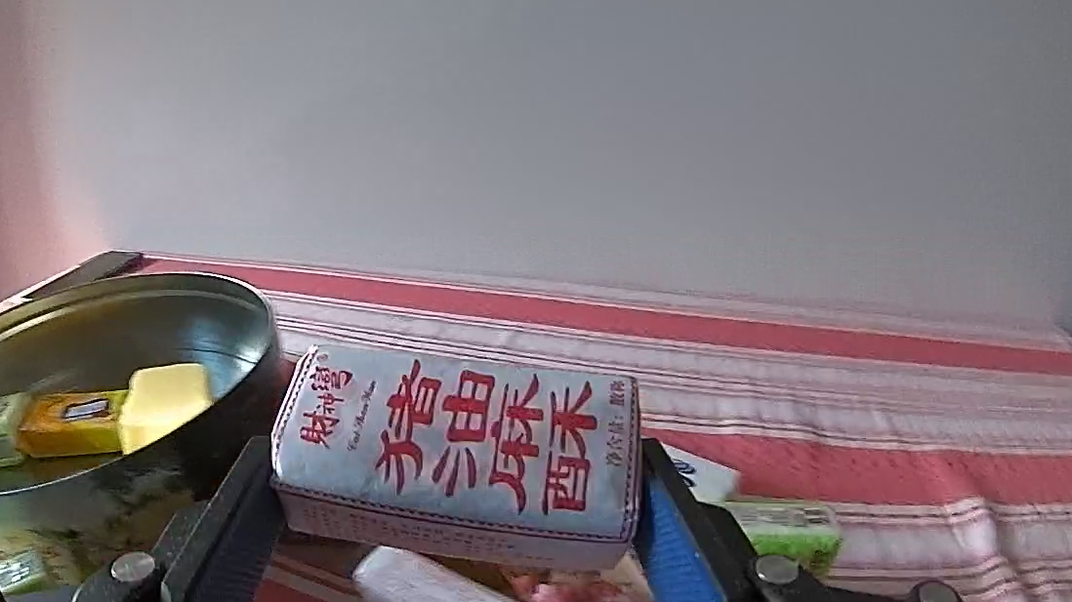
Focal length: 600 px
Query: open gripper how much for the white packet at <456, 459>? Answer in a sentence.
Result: The real-world width of the white packet at <456, 459> is close to 3.6 cm.
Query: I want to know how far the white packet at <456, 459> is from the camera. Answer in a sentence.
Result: The white packet at <456, 459> sits 9.9 cm from the camera.
